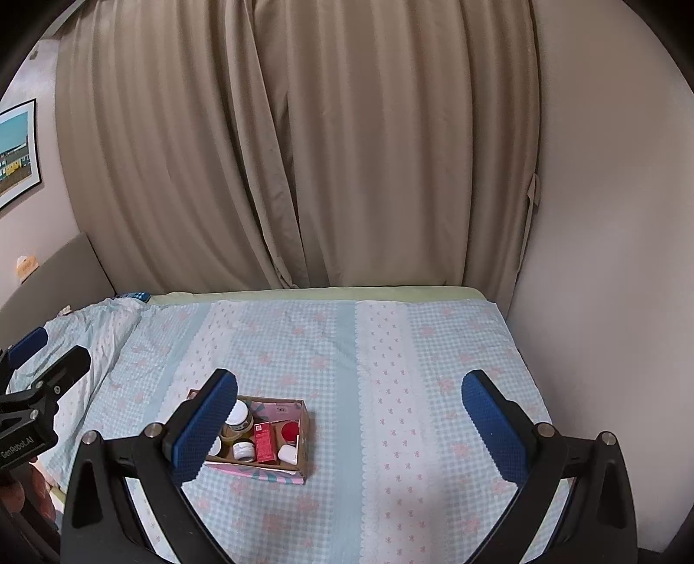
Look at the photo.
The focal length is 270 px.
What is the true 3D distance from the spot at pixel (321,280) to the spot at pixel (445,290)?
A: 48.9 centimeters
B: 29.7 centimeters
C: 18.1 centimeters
A
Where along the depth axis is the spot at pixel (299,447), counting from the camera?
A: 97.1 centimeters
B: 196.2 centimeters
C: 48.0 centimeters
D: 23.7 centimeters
C
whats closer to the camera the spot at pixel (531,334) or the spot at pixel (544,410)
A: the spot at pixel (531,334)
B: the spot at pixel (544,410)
B
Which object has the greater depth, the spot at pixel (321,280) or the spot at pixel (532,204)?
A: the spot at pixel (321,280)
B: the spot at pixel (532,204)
A
